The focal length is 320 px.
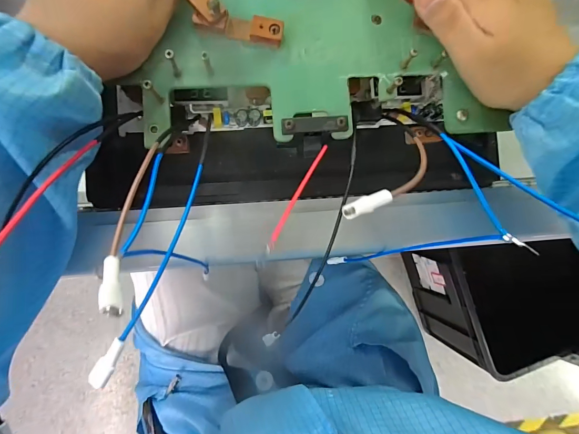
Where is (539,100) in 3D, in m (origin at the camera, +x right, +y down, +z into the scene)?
(0.152, -0.072, 0.207)

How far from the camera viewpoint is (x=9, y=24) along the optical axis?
15.4 cm

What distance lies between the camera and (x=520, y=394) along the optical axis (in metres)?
1.184

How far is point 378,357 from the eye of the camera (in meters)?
0.381

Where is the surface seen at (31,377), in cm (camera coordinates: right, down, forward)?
(-75.1, 46.6, 90.7)

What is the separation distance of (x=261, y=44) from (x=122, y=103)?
0.405 feet

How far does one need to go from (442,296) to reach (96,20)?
0.999 meters

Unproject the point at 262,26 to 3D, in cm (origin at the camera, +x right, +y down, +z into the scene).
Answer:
(-1.9, -12.7, 21.2)

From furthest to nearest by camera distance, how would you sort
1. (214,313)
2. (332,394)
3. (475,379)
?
(475,379) > (214,313) > (332,394)

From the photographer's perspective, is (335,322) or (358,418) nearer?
(358,418)

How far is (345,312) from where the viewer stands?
1.390 feet

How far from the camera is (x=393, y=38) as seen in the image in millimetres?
233

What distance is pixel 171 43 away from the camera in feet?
0.696

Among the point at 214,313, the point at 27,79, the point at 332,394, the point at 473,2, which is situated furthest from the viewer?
the point at 214,313

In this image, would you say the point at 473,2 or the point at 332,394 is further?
the point at 332,394

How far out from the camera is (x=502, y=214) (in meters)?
0.451

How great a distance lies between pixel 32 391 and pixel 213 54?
1162mm

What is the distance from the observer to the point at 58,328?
924 mm

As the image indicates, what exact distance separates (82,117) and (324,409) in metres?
0.250

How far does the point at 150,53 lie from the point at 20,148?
10.1 cm

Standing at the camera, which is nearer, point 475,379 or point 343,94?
point 343,94

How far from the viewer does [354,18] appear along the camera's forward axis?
0.230m

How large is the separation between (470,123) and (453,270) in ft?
2.183
